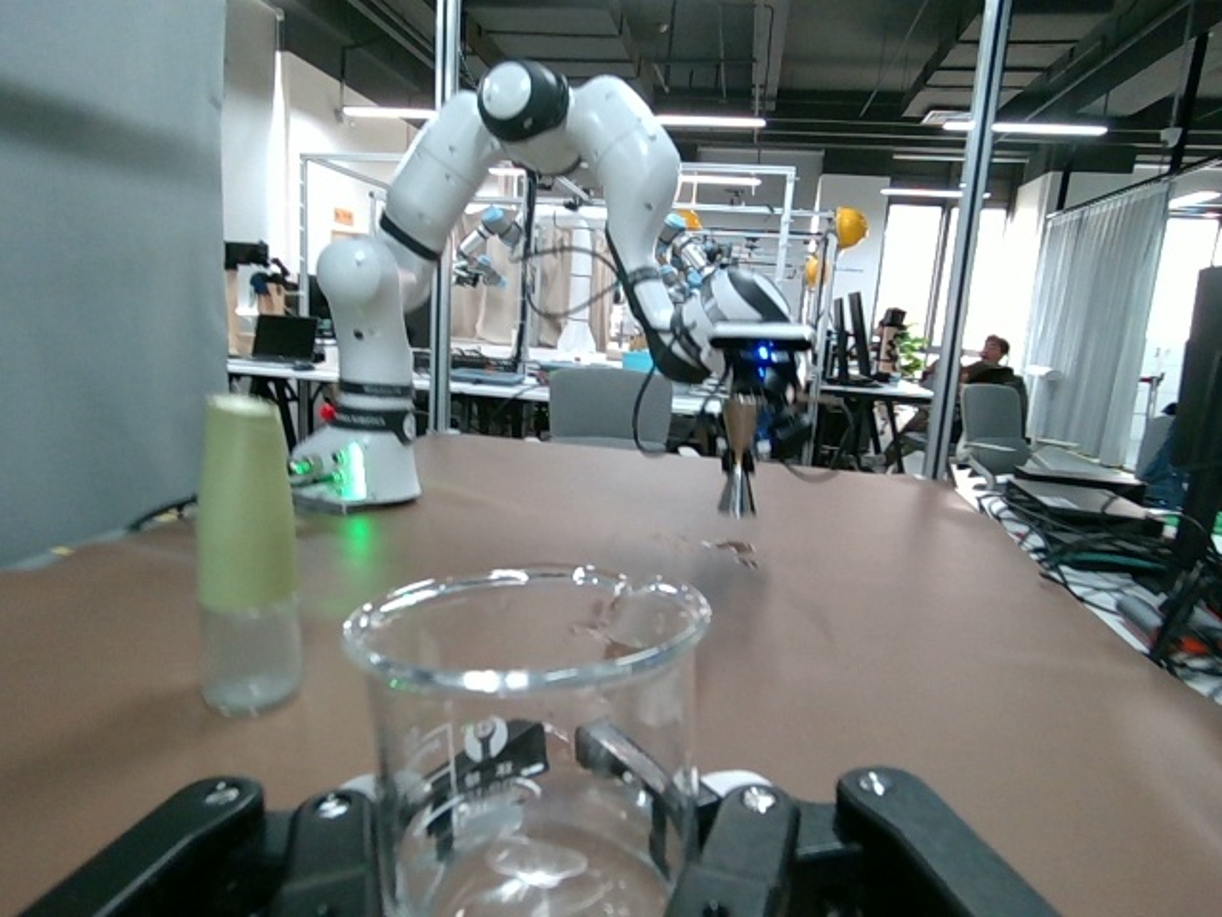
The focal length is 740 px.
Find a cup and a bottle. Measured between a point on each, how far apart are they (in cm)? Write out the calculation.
Cup: pixel (531, 692), depth ≈ 9.8 cm
Bottle: pixel (243, 520), depth ≈ 52.9 cm
Gap in the image plane ≈ 25.7 cm
Depth gap = 52.9 - 9.8 = 43.1 cm
Straight-line distance = √(gap in the image plane² + depth gap²) = √(25.7² + 43.1²) = 50.2 cm
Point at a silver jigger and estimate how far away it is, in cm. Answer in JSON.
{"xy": [739, 411], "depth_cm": 81.9}
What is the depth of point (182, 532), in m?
0.95
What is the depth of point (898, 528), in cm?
121.7
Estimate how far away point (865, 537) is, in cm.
115.4
